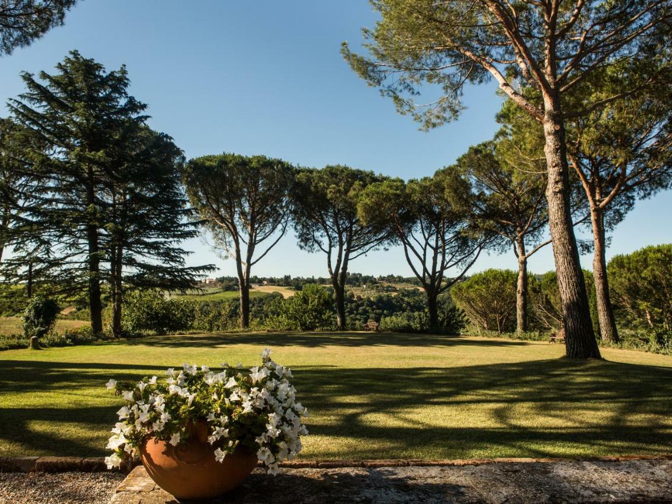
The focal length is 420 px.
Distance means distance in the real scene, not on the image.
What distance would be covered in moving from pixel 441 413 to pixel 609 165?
13254 mm

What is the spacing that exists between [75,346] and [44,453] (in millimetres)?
10468

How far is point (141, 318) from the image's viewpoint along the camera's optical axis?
64.1 ft

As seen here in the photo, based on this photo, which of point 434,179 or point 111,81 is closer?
point 111,81

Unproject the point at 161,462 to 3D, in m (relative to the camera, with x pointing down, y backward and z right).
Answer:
(1.02, -2.04, -0.85)

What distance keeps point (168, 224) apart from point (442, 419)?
14.3 meters

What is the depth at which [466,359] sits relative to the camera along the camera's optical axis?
895 cm

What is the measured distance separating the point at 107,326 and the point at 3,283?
5672mm

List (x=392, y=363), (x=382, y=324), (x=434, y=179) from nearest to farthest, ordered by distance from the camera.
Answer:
(x=392, y=363)
(x=434, y=179)
(x=382, y=324)

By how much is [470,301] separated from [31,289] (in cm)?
1946

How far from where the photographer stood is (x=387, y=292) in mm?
33816

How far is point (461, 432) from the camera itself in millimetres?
3856

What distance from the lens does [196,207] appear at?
19.8 metres

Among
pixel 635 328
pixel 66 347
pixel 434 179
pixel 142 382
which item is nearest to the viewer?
pixel 142 382

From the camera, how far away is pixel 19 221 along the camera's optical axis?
14.4 meters

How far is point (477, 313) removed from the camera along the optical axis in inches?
888

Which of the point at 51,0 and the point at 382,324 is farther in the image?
the point at 382,324

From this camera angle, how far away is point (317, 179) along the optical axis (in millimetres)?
20657

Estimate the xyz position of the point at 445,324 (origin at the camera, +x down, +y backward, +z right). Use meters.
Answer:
(3.28, -19.43, 4.96)

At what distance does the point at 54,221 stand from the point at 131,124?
4741 millimetres

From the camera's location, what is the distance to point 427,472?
2.55 metres

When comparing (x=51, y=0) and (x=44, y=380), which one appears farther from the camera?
(x=51, y=0)

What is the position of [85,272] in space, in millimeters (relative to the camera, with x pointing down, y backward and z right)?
(725, -15125, -9042)
